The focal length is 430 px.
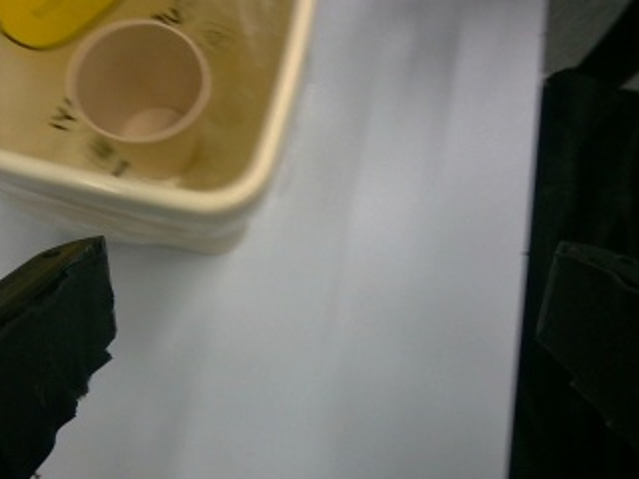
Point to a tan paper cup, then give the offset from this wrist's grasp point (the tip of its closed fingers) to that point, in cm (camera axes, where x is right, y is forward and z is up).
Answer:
[140, 94], offset (-12.1, 16.8, 10.4)

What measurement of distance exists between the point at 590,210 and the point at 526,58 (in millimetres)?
143

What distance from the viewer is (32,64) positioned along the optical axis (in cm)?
22.3

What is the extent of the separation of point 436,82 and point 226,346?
26.9cm

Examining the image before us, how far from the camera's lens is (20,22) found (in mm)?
210

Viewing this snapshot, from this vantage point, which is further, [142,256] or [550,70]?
[550,70]

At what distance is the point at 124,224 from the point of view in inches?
8.29

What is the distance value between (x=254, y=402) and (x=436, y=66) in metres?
0.302

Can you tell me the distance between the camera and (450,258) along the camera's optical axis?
336 mm

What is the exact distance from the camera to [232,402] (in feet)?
0.934

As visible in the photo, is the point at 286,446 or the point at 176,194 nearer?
the point at 176,194

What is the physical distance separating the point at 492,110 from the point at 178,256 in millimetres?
279

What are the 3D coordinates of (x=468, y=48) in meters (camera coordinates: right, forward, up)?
(0.126, 0.379, 0.163)

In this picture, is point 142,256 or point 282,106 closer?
point 282,106

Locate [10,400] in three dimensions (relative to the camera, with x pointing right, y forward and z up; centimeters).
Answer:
(-4.4, 5.8, -2.3)

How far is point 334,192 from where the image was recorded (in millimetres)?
330

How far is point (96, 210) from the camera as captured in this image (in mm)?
186

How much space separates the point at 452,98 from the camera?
14.40 inches
